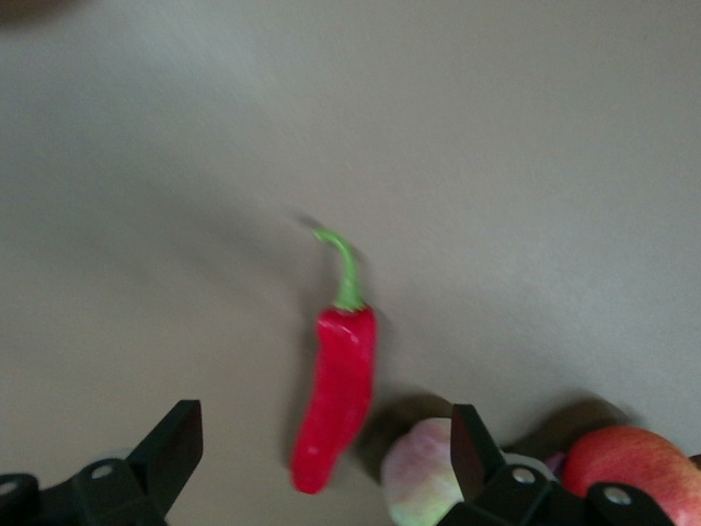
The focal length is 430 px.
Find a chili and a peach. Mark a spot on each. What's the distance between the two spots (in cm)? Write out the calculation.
Chili: at (338, 400), depth ≈ 24.8 cm
Peach: at (421, 483), depth ≈ 23.2 cm
Difference across the image ≈ 6.2 cm
Depth difference = 24.8 − 23.2 = 1.6 cm
Straight-line distance = √(difference across the image² + depth difference²) = √(6.2² + 1.6²) = 6.4 cm
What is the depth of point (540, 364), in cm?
27.9
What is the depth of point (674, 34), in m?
0.245
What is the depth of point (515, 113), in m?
0.253
